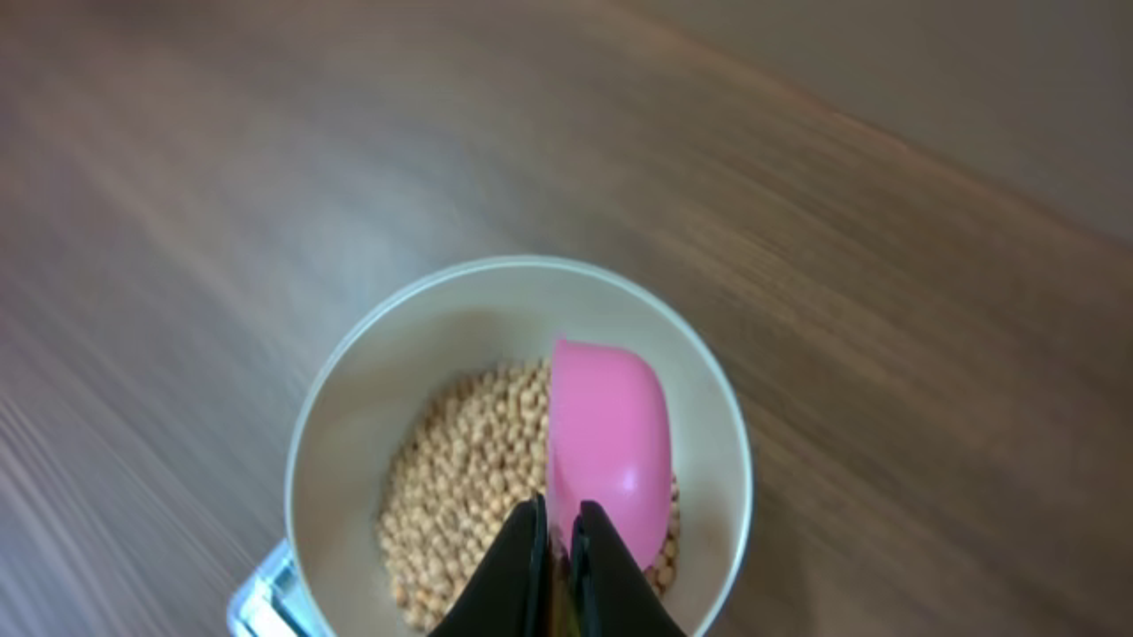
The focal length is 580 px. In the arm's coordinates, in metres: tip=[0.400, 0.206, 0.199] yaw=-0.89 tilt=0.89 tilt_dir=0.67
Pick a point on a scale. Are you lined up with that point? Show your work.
Scale: at (269, 609)
Going straight down, the gripper lands at: (553, 579)
Offset right in the image ≈ -0.134 m
Offset up in the image ≈ -0.016 m
Image right, in the arm's axes = (cos(yaw), sin(yaw)) = (cos(-0.89), sin(-0.89)) = (0.629, -0.777)
Image up, in the arm's axes = (-sin(yaw), cos(yaw)) = (0.777, 0.629)
Move = offset right * image right + offset up * image up = -0.134 * (0.629, -0.777) + (-0.016) * (0.777, 0.629) = (-0.097, 0.094) m
New position = tip + move = (0.400, 0.206) + (-0.097, 0.094) = (0.303, 0.300) m
Distance to move = sqrt((-0.097)^2 + 0.094^2) = 0.135 m
Lined up (within 0.02 m)? 0.135 >= 0.02, so no
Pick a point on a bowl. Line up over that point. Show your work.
Bowl: at (485, 312)
Going straight down, the gripper lands at: (553, 579)
Offset right in the image ≈ -0.033 m
Offset up in the image ≈ 0.108 m
Image right, in the arm's axes = (cos(yaw), sin(yaw)) = (cos(-0.89), sin(-0.89)) = (0.629, -0.777)
Image up, in the arm's axes = (-sin(yaw), cos(yaw)) = (0.777, 0.629)
Move = offset right * image right + offset up * image up = -0.033 * (0.629, -0.777) + 0.108 * (0.777, 0.629) = (0.063, 0.094) m
New position = tip + move = (0.400, 0.206) + (0.063, 0.094) = (0.463, 0.300) m
Distance to move = sqrt(0.063^2 + 0.094^2) = 0.113 m
Lined up already (within 0.02 m)? 0.113 >= 0.02, so no
